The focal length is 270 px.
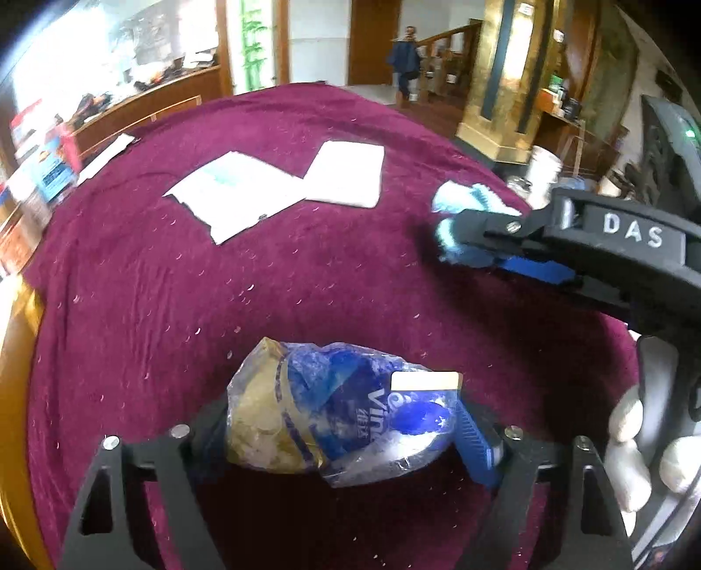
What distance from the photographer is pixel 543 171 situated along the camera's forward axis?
1538 mm

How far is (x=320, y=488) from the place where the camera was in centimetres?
9.5

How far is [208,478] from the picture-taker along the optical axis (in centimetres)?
6.3

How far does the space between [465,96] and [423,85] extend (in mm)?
527

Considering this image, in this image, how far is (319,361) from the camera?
0.094 metres

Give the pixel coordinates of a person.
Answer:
[405,62]

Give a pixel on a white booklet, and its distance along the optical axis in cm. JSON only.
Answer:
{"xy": [237, 193], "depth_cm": 18.3}

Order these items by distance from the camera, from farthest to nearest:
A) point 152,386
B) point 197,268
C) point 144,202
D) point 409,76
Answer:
point 409,76, point 144,202, point 197,268, point 152,386

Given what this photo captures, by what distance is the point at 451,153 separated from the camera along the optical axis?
26.4 cm

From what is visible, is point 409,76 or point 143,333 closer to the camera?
point 143,333

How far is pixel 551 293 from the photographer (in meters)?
0.158

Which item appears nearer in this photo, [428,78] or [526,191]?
[526,191]

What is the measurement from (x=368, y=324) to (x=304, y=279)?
0.156 feet

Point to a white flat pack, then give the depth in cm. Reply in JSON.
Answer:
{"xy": [346, 176], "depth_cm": 19.0}

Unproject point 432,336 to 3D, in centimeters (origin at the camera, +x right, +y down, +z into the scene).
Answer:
(4.6, 1.8, 13.9)

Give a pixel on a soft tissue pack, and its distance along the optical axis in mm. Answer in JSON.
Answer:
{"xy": [333, 408], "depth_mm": 86}

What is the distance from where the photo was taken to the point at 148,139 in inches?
13.56

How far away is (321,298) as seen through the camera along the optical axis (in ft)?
0.496

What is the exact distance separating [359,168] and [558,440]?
0.233 meters

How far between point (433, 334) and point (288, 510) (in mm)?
113

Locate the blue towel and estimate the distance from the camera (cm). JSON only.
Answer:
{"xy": [460, 197], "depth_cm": 12.6}

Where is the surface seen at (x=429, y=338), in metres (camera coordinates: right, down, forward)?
(0.044, 0.019, 0.138)
